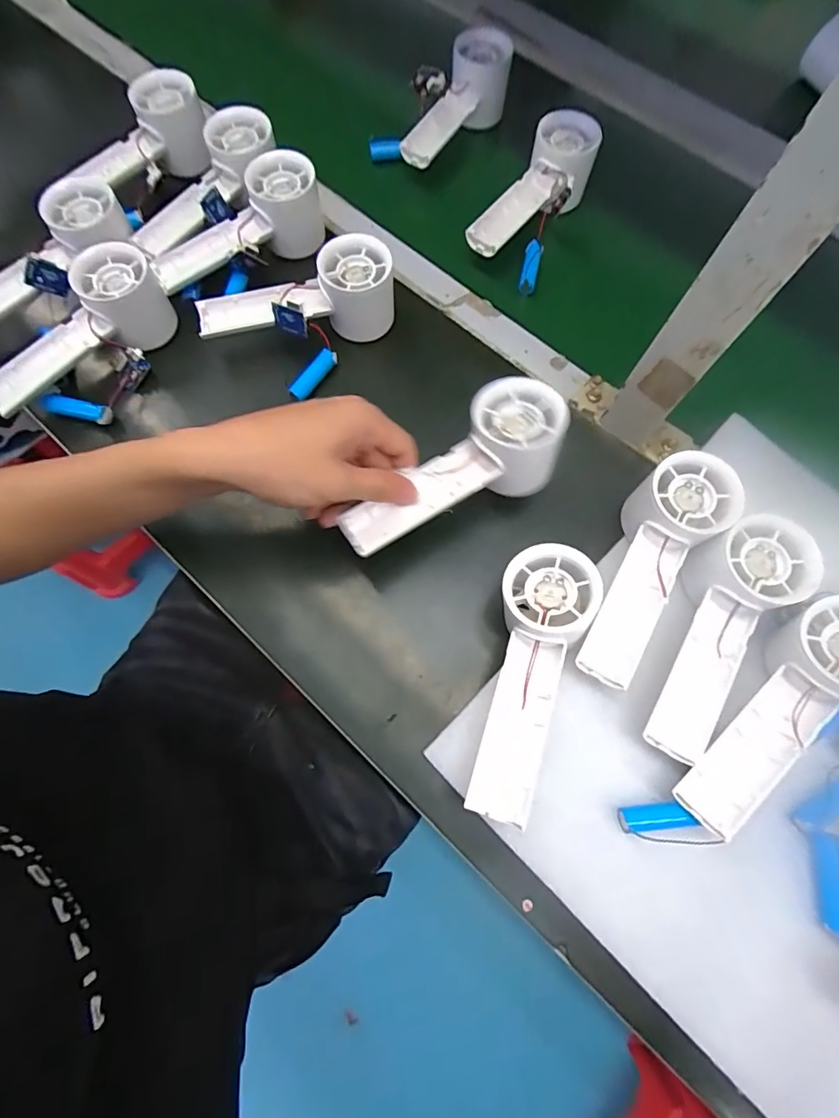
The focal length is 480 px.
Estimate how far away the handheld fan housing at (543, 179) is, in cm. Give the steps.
Opposite edges: (586, 113), (488, 258)
True size: about 16.0 cm
Size in pixels = sqrt((586 - 488)^2 + (258 - 113)^2) = 175 px
Depth = focal length * true size / size in pixels = 480 * 16.0 / 175 = 43.9 cm
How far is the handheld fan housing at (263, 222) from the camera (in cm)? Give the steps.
Opposite edges: (154, 260), (321, 213)
True size: about 14.7 cm
Size in pixels = sqrt((321 - 154)^2 + (260 - 213)^2) = 173 px
Depth = focal length * true size / size in pixels = 480 * 14.7 / 173 = 40.8 cm
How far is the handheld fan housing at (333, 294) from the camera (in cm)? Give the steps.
Opposite edges: (196, 304), (394, 304)
True size: about 16.1 cm
Size in pixels = 394 - 196 = 198 px
Depth = focal length * true size / size in pixels = 480 * 16.1 / 198 = 39.0 cm
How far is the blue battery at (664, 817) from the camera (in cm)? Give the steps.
Opposite edges: (619, 823), (690, 814)
True size: about 4.4 cm
Size in pixels = sqrt((690 - 619)^2 + (823 - 814)^2) = 72 px
Depth = focal length * true size / size in pixels = 480 * 4.4 / 72 = 29.3 cm
